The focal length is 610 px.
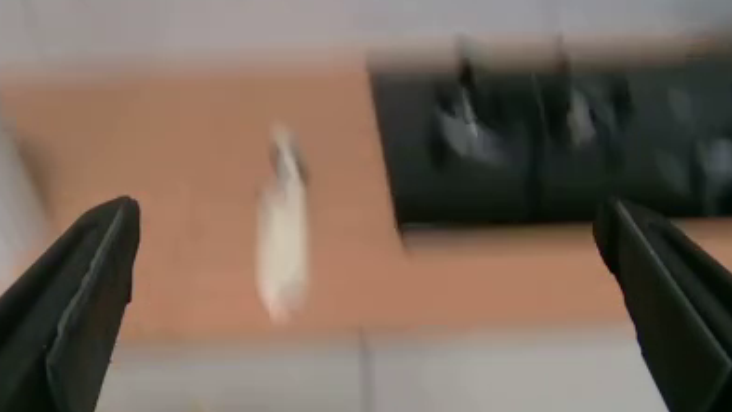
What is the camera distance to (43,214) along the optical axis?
1.785 feet

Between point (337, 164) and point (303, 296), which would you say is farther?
point (337, 164)

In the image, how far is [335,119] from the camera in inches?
30.73

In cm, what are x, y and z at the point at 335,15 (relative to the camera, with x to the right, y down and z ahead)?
(-5.0, -29.1, 93.3)

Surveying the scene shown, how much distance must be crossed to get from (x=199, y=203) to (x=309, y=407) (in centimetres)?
23.9

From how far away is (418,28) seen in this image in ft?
3.13

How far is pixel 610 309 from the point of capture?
1.623 feet

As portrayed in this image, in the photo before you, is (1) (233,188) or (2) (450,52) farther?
(2) (450,52)

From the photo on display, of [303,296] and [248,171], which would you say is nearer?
[303,296]

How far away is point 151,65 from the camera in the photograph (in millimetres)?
964

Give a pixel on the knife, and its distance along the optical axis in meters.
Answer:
(279,229), 0.564 meters

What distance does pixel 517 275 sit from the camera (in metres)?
0.53

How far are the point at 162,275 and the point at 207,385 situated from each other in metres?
0.11

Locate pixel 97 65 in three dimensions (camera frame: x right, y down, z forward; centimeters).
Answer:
(-43.9, -22.8, 96.0)

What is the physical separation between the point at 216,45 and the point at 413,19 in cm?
31.1

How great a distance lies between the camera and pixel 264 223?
1.944ft

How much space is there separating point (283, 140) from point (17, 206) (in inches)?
12.66

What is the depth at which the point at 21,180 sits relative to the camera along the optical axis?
1.672 feet
